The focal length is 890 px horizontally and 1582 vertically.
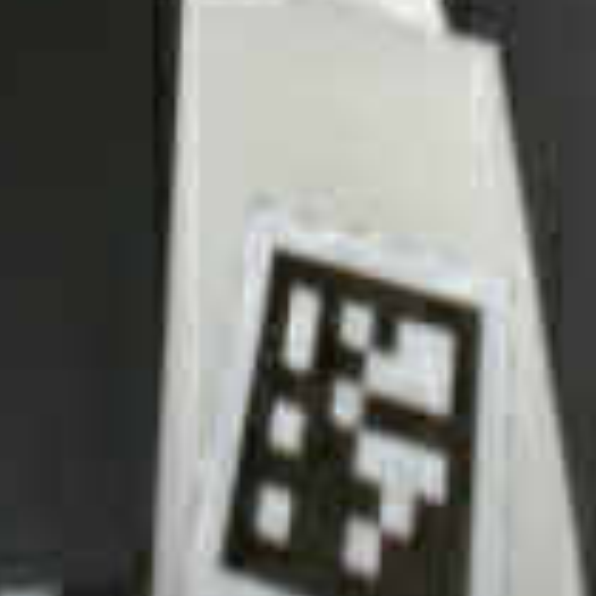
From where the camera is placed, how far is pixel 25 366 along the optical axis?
8.54 inches

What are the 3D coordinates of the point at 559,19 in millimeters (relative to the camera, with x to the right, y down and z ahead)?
(62, -37, 210)

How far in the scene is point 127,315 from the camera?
215 millimetres

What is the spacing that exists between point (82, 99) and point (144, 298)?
0.033 metres

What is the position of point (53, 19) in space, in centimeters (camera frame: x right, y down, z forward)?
(-6.1, -3.9, 22.2)

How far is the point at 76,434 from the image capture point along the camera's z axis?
0.214m

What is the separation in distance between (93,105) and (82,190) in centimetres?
1.2

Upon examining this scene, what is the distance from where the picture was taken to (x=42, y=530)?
0.214m

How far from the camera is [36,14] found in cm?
22.3

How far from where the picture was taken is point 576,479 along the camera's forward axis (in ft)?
0.666

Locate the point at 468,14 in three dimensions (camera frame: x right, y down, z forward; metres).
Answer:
(0.041, -0.038, 0.213)

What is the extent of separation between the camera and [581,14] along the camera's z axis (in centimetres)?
21.0

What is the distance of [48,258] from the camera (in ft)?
0.716

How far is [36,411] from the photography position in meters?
0.216
